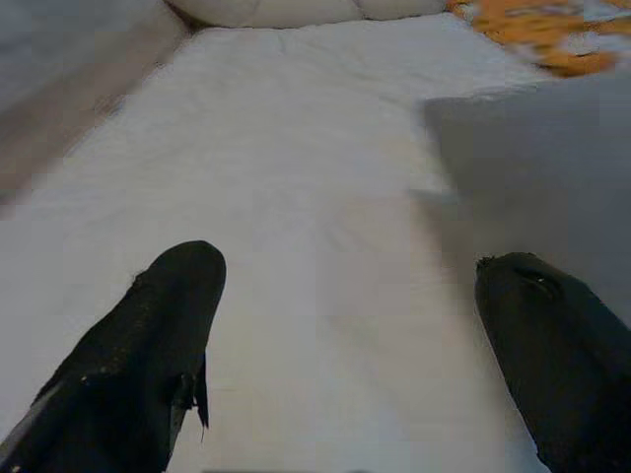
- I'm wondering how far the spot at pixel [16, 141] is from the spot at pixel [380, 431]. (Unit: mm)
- 528 millimeters
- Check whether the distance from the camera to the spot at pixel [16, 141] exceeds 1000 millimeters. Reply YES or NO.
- NO
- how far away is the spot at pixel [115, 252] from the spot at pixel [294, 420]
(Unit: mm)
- 227 millimeters
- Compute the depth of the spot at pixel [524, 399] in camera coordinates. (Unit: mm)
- 81 millimeters
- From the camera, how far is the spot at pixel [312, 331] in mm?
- 289 millimeters
